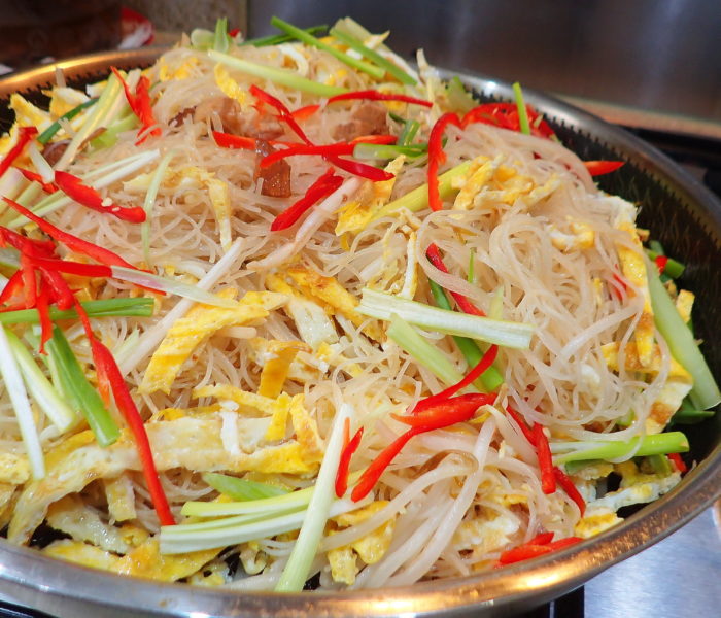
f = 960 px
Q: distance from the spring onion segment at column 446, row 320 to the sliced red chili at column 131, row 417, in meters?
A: 0.086 meters
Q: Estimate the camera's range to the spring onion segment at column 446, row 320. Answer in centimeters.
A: 25.9 centimeters
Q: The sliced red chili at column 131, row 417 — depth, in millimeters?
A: 244 millimeters
